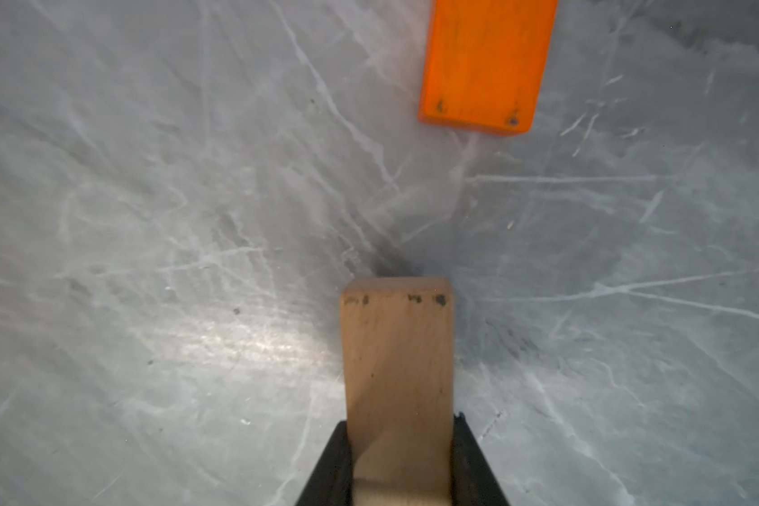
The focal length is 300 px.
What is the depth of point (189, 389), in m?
0.108
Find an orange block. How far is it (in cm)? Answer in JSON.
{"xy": [489, 38], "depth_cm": 7.3}
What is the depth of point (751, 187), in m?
0.105
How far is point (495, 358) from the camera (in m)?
0.115
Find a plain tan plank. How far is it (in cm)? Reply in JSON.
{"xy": [396, 312], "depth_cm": 7.8}
